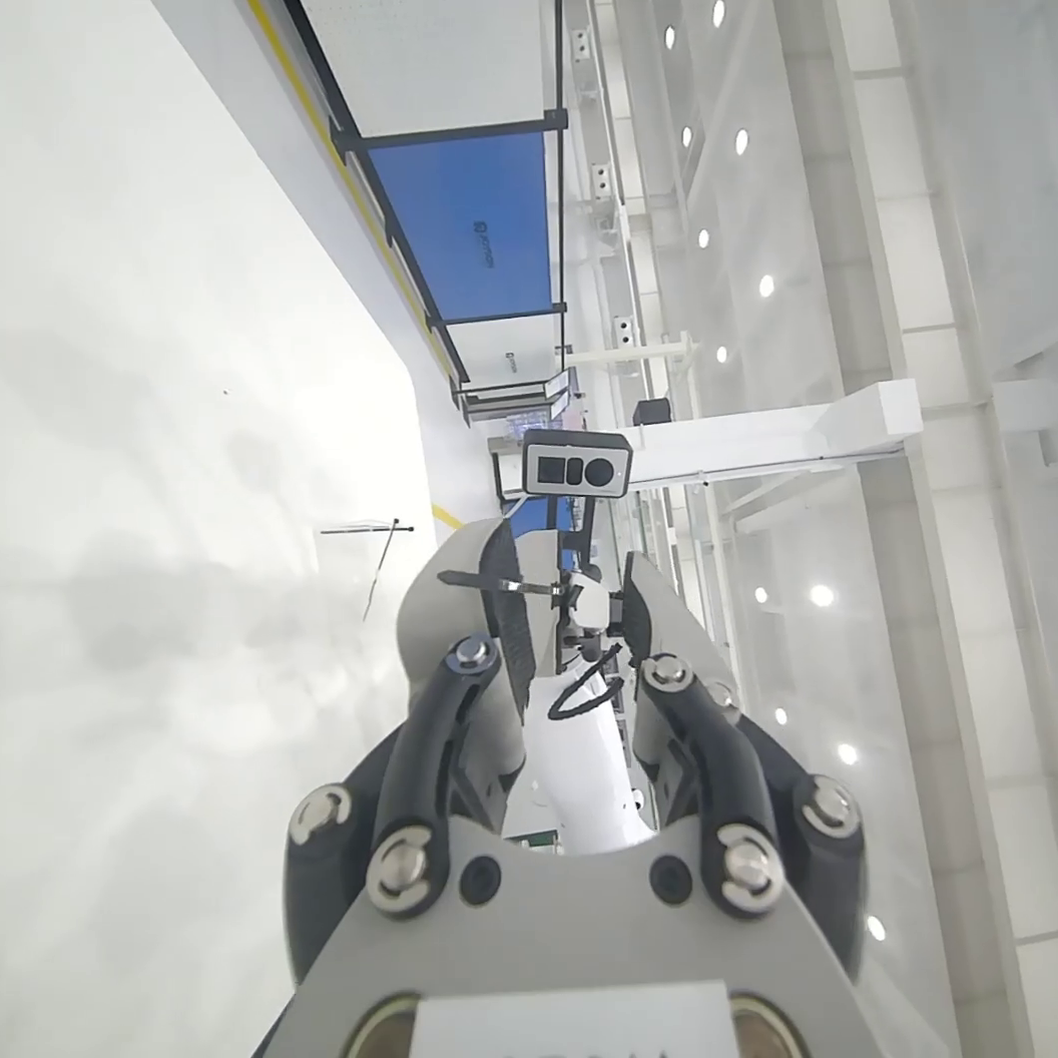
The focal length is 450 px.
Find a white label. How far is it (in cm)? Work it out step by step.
Location: (651, 1019)
Edges: (417, 1019), (730, 1019)
Size in pixels = 730 - 417 = 313 px
Physical size ~ 3.3 cm
Depth = focal length * physical size / size in pixels = 450 * 3.3 / 313 = 4.7 cm
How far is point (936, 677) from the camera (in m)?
2.82
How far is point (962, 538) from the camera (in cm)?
242.9
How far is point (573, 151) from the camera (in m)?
3.83
